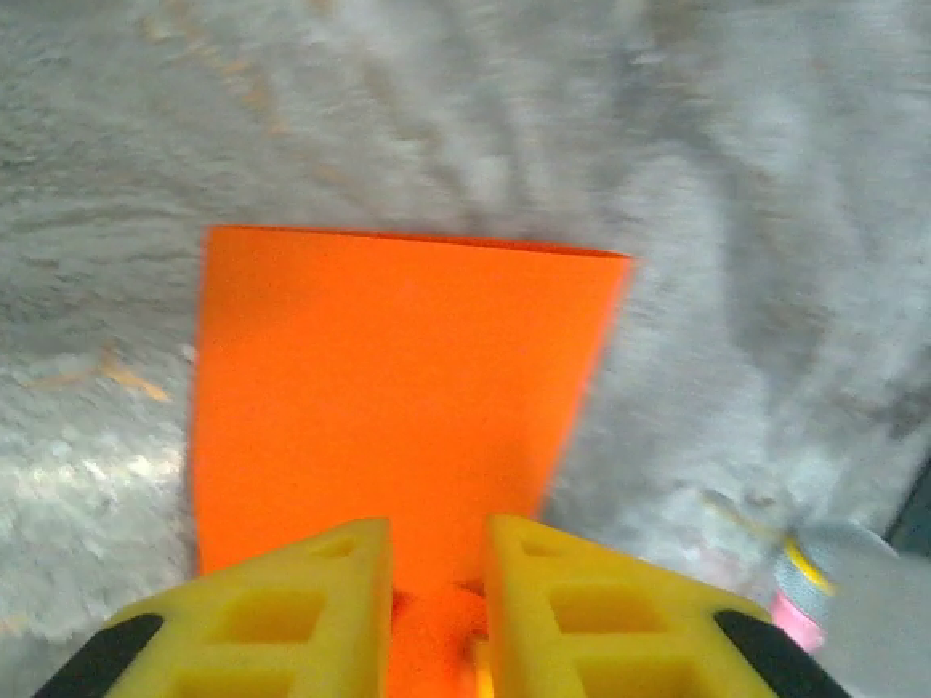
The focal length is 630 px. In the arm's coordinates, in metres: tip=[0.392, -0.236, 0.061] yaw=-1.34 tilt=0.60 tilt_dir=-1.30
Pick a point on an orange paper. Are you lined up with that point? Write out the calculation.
Orange paper: pixel (394, 377)
Where the gripper would land if lowered straight down: (309, 413)
Gap right in the image ≈ 0.020 m
Gap up in the image ≈ 0.001 m
Image right, in the arm's axes = (cos(yaw), sin(yaw)) = (cos(-1.34), sin(-1.34)) = (0.229, -0.973)
Image up, in the arm's axes = (-sin(yaw), cos(yaw)) = (0.973, 0.229)
Move = gap right * image right + gap up * image up = 0.020 * (0.229, -0.973) + 0.001 * (0.973, 0.229) = (0.006, -0.019) m
New position = tip + move = (0.392, -0.236) + (0.006, -0.019) = (0.398, -0.255) m
Length of the move = sqrt(0.006^2 + (-0.019)^2) = 0.01992 m
Lined up (within 0.02 m)? 0.01992 < 0.02, so yes
